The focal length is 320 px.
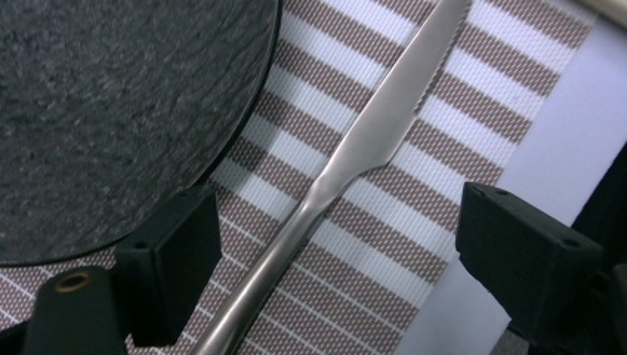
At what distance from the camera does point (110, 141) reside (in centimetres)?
14.1

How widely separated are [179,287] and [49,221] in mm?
99

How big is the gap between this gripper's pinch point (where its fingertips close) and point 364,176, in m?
0.032

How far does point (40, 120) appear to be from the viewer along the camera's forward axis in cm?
14.5

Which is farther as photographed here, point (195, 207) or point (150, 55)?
point (150, 55)

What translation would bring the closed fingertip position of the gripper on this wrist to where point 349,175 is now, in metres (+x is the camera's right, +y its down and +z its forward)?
(0.006, -0.009, 0.026)

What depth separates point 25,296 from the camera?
0.146 metres

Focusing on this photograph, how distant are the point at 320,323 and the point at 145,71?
13.6 centimetres

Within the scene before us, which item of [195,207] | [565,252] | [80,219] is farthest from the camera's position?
[80,219]

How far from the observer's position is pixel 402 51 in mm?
141

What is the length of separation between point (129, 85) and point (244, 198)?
0.072 meters

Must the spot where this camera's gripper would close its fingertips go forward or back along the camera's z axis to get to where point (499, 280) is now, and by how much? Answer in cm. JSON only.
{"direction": "back", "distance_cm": 3.4}

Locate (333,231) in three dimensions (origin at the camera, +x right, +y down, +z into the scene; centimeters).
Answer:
(0.9, 2.4, 14.2)

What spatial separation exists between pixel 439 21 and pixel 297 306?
0.139 meters

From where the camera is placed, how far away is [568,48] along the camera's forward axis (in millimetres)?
136

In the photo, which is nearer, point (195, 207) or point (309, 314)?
point (195, 207)

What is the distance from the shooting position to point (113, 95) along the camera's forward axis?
0.143m

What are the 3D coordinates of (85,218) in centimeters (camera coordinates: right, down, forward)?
(-9.4, 1.7, 13.1)

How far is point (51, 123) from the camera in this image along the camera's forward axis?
0.145 m

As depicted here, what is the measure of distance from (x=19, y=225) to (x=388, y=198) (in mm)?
155

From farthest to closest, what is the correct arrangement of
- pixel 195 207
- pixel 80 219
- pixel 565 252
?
pixel 80 219
pixel 195 207
pixel 565 252

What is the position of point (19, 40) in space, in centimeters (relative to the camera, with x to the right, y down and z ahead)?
(-13.7, -6.4, 14.9)

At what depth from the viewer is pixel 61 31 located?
0.149 m

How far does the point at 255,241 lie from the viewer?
0.474 ft

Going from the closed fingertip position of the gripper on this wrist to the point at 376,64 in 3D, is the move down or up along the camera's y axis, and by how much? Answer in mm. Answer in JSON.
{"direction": "up", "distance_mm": 58}

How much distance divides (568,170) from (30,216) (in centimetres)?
22.7

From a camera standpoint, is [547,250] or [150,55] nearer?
[547,250]
